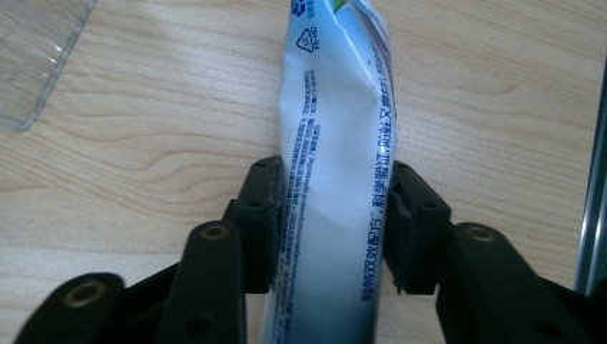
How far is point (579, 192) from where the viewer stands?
132 millimetres

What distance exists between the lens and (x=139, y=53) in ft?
0.411

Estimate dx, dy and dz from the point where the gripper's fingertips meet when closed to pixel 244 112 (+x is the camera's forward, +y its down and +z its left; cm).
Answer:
(1.3, -3.0, 3.3)

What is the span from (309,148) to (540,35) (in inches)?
5.19

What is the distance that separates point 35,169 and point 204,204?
6.5cm

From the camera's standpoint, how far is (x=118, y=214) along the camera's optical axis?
0.387 feet

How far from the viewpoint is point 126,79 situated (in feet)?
0.406

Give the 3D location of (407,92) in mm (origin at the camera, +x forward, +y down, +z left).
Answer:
(132, -34, -44)

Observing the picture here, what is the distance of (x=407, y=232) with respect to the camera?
0.075m

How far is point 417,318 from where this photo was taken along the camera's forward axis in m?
0.121

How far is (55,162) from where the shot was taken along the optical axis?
0.118m

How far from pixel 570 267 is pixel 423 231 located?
0.104 m

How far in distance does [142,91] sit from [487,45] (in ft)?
0.488

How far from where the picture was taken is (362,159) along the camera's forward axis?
0.262 ft

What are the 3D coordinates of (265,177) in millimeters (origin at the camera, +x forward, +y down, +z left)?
(85, 1, 10)

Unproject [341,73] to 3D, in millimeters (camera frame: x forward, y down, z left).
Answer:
(83, -26, -10)

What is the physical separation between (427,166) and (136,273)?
12.1cm

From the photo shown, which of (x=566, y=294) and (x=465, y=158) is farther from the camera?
(x=465, y=158)

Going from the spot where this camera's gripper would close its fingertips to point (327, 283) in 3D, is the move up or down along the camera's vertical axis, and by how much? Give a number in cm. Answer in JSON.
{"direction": "down", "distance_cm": 2.0}

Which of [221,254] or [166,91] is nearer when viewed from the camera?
[221,254]

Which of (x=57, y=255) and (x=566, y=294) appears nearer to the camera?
(x=566, y=294)

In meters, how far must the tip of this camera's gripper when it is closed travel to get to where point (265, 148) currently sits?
0.031

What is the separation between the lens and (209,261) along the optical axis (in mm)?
61

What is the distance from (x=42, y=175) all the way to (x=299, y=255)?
108 mm

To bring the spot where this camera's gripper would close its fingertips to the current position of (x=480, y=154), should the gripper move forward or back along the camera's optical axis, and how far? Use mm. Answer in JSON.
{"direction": "forward", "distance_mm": 19}
